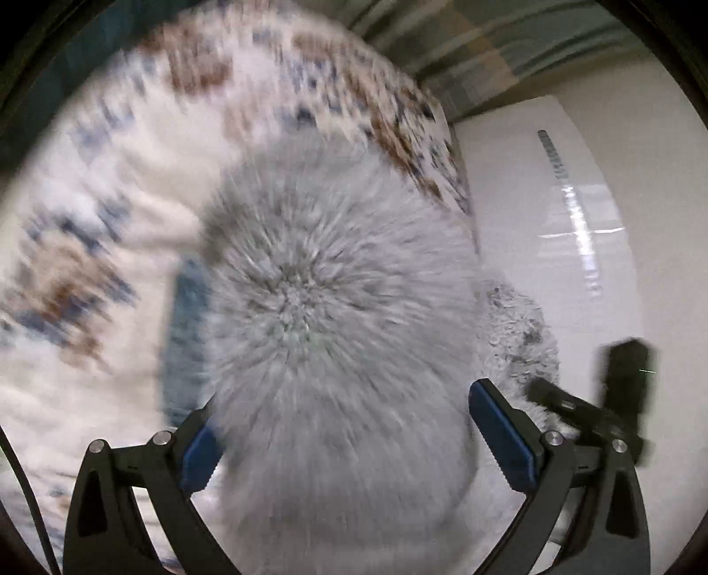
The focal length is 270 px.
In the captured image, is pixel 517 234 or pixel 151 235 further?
pixel 517 234

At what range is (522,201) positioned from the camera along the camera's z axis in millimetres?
663

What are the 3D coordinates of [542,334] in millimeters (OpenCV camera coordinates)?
(164, 25, 198)

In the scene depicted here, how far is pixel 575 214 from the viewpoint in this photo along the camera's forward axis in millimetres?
539

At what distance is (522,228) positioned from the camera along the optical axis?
2.168ft

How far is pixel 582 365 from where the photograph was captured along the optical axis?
48.5 centimetres

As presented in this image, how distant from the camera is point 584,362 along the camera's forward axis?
483mm

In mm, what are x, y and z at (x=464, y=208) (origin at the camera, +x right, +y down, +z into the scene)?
(320, -293, 727)

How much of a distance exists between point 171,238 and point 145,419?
232 mm

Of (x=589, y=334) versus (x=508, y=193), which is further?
(x=508, y=193)

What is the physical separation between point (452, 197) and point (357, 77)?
43.1 centimetres

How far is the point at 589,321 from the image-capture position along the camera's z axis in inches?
19.32

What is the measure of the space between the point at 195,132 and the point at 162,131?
0.06 meters

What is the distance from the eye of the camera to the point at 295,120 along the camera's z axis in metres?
0.43

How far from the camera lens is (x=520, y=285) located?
652mm

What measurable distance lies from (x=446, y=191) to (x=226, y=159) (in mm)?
557

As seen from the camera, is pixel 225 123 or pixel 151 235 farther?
pixel 225 123

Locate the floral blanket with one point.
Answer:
(89, 230)
